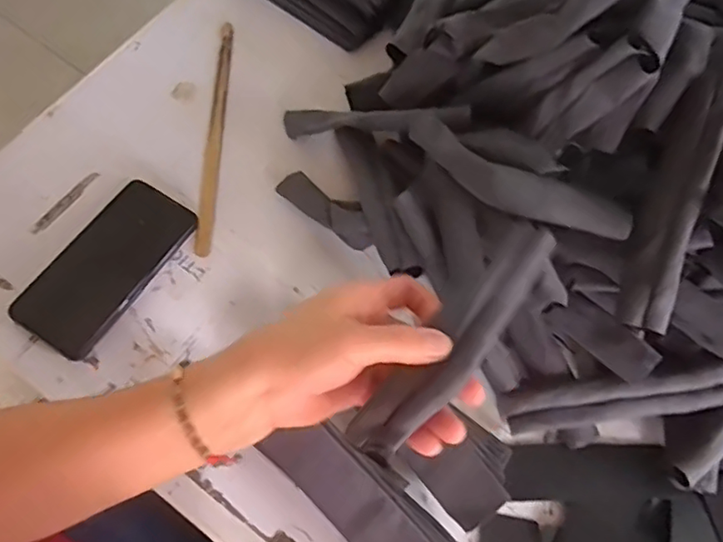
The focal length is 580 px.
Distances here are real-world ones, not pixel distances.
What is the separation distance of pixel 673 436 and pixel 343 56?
0.486 m

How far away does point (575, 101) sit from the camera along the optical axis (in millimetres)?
448

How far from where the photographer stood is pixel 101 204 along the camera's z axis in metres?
0.524

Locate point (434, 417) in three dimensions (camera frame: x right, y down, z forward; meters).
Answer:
(0.041, 0.082, 0.327)

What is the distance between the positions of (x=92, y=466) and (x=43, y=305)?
0.221 metres

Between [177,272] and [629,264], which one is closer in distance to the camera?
[629,264]

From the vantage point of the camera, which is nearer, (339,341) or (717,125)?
(339,341)

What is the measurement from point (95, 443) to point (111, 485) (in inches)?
1.14

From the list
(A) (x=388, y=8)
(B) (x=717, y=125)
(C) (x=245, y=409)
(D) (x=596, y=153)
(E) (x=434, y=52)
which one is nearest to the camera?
(C) (x=245, y=409)

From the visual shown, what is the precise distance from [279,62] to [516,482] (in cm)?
47.4

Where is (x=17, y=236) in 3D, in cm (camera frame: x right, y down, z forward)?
(-31.7, -3.2, 51.7)

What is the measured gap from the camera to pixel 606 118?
447mm

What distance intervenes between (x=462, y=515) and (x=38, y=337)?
14.61 inches

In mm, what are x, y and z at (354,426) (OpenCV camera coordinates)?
(-4, 85, 318)

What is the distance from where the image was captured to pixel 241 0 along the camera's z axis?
24.75 inches

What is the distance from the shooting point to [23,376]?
470 mm

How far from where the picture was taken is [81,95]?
1.846ft

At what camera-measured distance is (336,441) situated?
1.420ft

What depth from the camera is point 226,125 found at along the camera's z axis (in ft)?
1.873

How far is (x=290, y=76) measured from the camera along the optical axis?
2.022ft

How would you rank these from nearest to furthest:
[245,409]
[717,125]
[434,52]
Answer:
[245,409]
[717,125]
[434,52]

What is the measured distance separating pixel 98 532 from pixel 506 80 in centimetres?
50.6

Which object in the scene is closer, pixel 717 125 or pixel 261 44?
pixel 717 125
